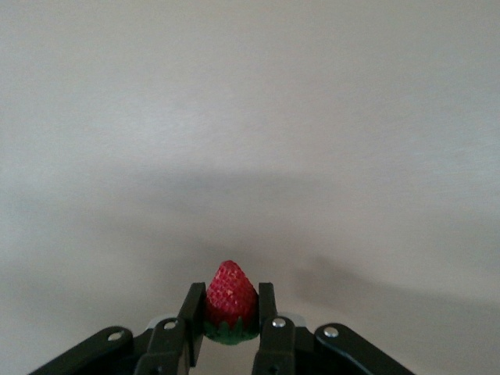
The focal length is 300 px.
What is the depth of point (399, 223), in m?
0.208
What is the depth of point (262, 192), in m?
0.239
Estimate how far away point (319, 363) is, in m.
0.104
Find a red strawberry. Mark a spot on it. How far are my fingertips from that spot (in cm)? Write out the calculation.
Where the fingertips would meet: at (232, 298), depth ≈ 16.4 cm
Red strawberry: at (231, 301), depth ≈ 14.1 cm
Ahead = object depth − fingertip depth = 14.1 − 16.4 = -2.3 cm
Right of the fingertips ≈ 0.1 cm
Down from the fingertips ≈ -0.7 cm
Distance = √(ahead² + right² + down²) = √((-2.3)² + 0.1² + (-0.7)²) = 2.4 cm
